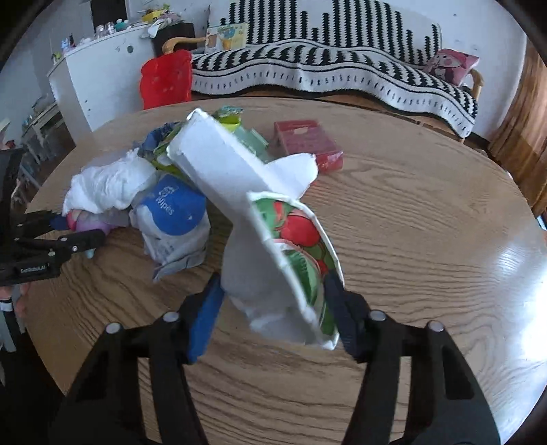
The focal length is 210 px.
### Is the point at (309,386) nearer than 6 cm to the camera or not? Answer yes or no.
no

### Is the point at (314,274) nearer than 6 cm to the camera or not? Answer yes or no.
no

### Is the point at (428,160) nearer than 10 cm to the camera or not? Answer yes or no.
no

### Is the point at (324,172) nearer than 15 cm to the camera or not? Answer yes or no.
no

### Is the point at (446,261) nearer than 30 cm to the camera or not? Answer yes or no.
yes

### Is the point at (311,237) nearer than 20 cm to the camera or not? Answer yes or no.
yes

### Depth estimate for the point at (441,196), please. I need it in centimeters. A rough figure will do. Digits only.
19

